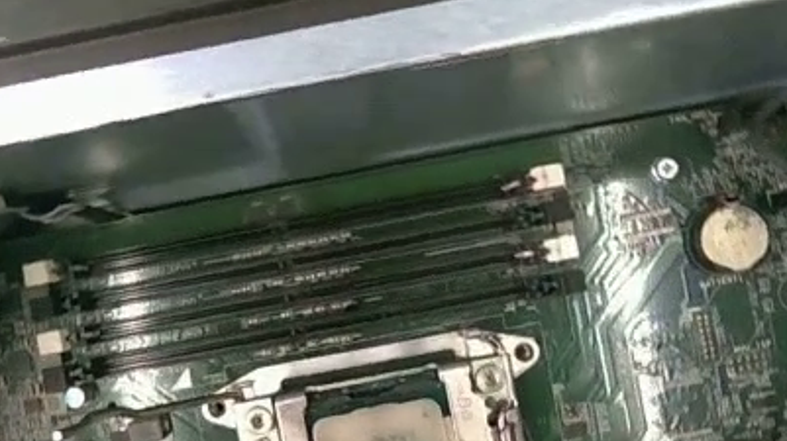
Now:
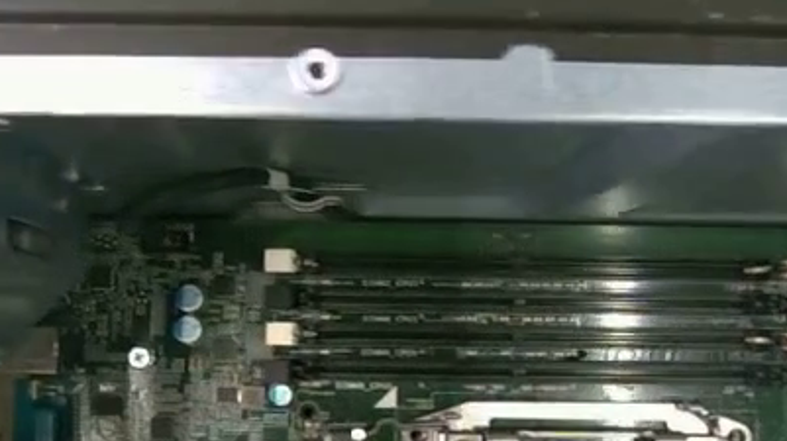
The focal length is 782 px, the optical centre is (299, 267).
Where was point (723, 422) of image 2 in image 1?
[506, 339]
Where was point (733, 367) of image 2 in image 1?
[505, 285]
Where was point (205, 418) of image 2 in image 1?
[18, 431]
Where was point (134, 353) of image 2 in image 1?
out of view
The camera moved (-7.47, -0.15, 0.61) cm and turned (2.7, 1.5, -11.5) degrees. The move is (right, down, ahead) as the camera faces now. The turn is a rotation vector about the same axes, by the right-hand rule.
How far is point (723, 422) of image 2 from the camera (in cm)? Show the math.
Same point in image 1: (506, 339)
Lens distortion: small
With the camera's turn undone = (506, 339) rotated by (-2.7, -1.5, 11.5) degrees = (464, 413)
Disparity in x = 464 - 723 = -259 px
Pixels from centre = 464 - 299 = 165 px
Depth = (focal length * move right - pixels from centre * move ahead) / disparity = (782 * (-7.47) - 165 * 0.61) / (-259) = (-5841.54 - 100.65) / (-259) = -5942.19 / (-259) = 22.9 cm
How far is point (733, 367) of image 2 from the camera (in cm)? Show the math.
Same point in image 1: (505, 285)
Lens distortion: small
With the camera's turn undone = (505, 285) rotated by (-2.7, -1.5, 11.5) degrees = (473, 360)
Disparity in x = 473 - 733 = -260 px
Pixels from centre = 473 - 299 = 174 px
Depth = (focal length * move right - pixels from centre * move ahead) / disparity = (782 * (-7.47) - 174 * 0.61) / (-260) = (-5841.54 - 106.14) / (-260) = -5947.68 / (-260) = 22.9 cm
